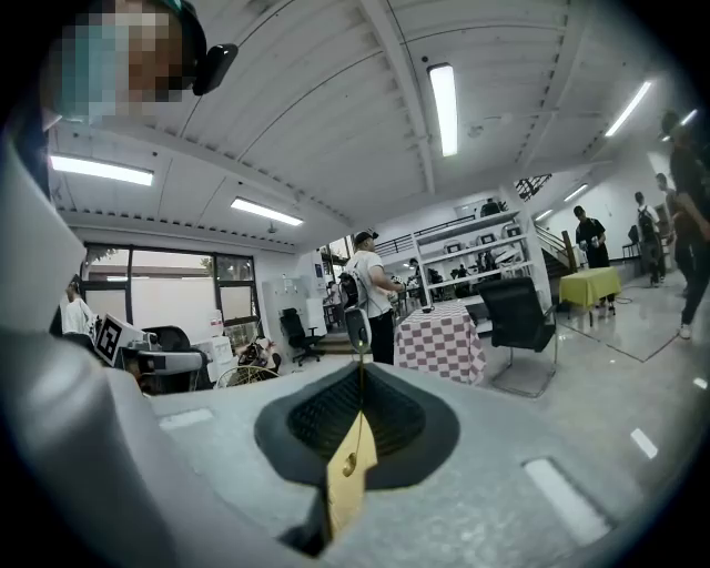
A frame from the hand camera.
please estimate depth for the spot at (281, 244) 462.4 cm from the camera.
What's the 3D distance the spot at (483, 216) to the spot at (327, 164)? 268.0 cm or so.
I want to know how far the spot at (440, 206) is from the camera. Around 769.3 cm.
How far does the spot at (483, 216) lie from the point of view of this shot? Close to 241.4 cm.
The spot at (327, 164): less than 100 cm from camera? No
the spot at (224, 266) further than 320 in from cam No
